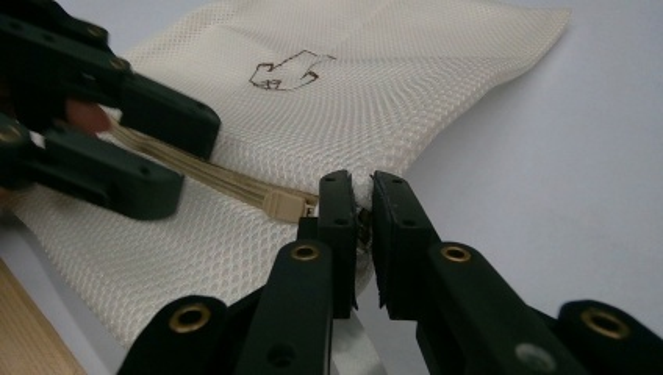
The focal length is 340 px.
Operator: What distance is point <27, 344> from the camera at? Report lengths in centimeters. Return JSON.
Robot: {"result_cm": 15}
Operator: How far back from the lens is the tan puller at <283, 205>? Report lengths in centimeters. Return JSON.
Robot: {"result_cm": 12}
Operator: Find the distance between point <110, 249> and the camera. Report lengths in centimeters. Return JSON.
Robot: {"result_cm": 13}
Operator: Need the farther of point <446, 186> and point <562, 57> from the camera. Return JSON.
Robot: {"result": "point <562, 57>"}
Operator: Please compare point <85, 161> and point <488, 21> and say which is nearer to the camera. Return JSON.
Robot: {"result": "point <85, 161>"}
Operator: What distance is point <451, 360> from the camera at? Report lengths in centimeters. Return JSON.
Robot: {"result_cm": 6}
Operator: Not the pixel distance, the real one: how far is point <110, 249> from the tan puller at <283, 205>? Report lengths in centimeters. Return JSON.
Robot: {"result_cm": 7}
